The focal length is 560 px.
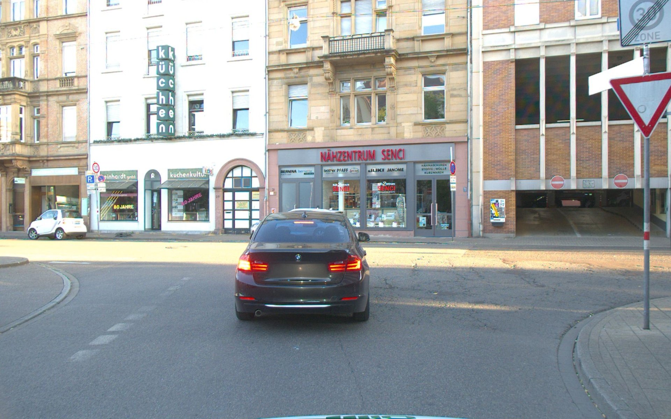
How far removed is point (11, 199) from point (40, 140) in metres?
4.16

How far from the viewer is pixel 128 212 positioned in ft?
117

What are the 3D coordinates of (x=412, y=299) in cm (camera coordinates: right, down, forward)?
(117, 145, 923)

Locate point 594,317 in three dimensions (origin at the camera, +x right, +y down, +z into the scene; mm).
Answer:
(3481, 1461, 7747)

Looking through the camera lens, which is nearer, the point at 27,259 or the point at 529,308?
the point at 529,308

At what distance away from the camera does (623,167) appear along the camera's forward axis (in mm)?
25107

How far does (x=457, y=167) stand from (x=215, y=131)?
1345cm

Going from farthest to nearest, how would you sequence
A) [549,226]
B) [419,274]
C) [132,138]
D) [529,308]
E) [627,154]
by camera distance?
[132,138] > [549,226] > [627,154] > [419,274] > [529,308]

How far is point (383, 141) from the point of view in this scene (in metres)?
28.2

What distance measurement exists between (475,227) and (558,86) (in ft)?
39.8

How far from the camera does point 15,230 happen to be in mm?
36220

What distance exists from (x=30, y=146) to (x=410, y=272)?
31563 millimetres

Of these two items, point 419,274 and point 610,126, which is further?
point 610,126

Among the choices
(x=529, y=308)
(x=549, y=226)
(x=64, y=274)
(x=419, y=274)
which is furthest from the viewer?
(x=549, y=226)

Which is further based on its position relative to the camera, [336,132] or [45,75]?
[45,75]

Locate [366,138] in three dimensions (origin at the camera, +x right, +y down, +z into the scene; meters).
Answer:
(1.28, -3.30, 28.68)

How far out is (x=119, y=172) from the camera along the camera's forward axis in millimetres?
33302

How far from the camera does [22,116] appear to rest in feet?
115

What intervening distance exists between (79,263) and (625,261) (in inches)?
574

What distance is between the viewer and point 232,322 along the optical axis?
7.32 metres

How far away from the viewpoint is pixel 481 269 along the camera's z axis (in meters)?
12.7

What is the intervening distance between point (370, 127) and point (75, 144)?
730 inches

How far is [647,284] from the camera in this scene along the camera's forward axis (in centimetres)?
1089
